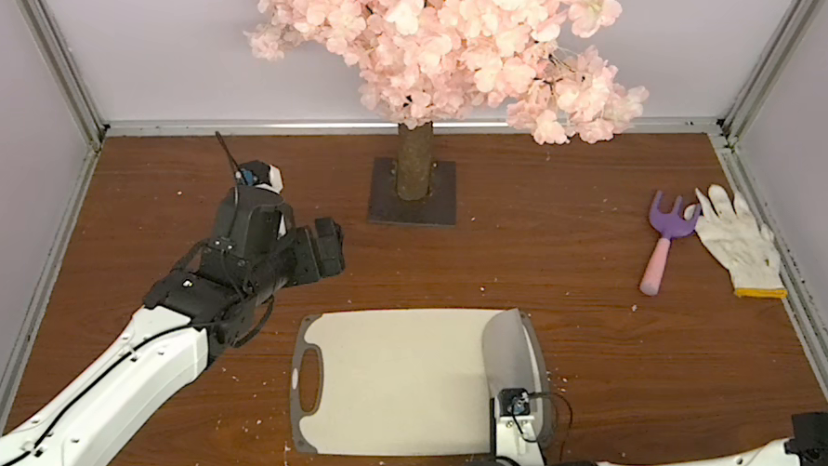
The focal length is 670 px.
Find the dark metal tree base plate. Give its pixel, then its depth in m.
(386, 203), 1.125 m
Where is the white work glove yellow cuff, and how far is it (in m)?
(750, 252), 1.054 m
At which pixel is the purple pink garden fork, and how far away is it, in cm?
(674, 223), 107.5 cm
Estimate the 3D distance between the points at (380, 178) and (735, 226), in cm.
58.2
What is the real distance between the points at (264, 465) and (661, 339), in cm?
58.0
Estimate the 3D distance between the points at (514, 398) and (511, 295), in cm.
28.7
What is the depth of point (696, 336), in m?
0.978
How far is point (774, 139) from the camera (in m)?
1.205
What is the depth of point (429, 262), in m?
1.055
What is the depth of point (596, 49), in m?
0.784
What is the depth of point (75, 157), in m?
1.241
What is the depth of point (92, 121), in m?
1.245
